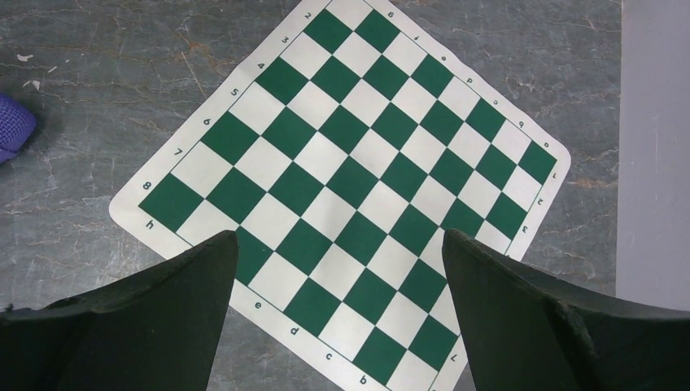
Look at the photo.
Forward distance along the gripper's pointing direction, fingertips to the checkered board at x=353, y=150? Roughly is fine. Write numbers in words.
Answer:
Seventeen centimetres.
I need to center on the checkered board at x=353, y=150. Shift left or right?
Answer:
Right.
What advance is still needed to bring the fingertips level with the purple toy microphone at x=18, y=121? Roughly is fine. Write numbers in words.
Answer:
Twelve centimetres.
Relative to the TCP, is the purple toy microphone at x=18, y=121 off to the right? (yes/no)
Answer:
No.
